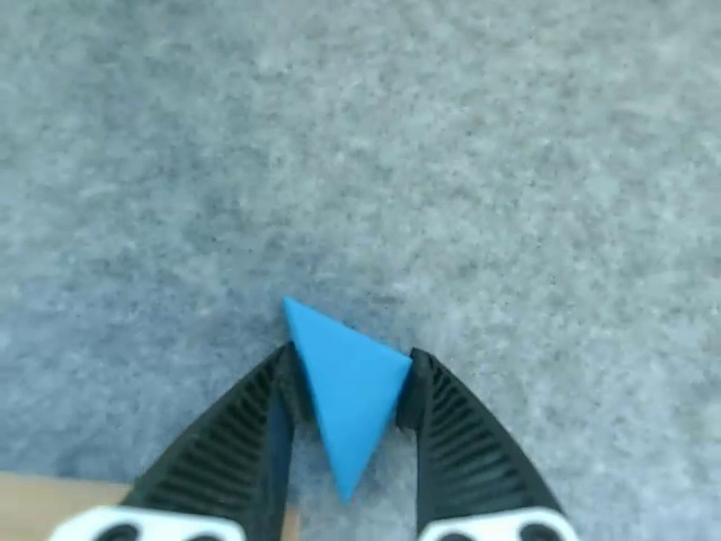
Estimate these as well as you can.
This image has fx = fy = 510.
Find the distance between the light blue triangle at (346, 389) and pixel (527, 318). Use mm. about 49 millimetres
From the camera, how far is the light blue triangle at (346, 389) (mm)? about 109 millimetres
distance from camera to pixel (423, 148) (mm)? about 133 millimetres
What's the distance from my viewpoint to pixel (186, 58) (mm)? about 135 millimetres
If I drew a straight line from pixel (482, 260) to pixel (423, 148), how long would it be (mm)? about 33 millimetres
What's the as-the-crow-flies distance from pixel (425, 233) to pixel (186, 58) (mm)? about 79 millimetres
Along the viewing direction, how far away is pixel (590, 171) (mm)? about 133 millimetres
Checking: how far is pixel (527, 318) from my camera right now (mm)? about 126 millimetres
